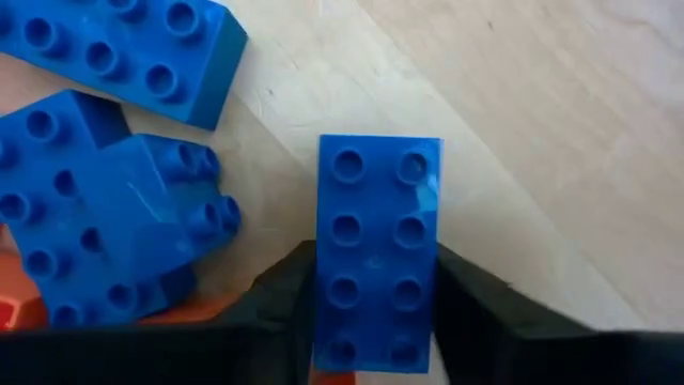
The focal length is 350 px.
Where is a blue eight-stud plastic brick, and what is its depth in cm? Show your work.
Pixel: (376, 251)
Edge pixels: (316, 252), (435, 256)
Apparent size = sqrt((435 - 316)**2 + (256 - 252)**2) = 119 px
Physical size ~ 2.9 cm
Distance = focal length * physical size / apparent size = 350 * 2.9 / 119 = 8.5 cm
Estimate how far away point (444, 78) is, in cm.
10.5
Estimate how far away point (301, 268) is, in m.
0.081
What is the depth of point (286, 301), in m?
0.067
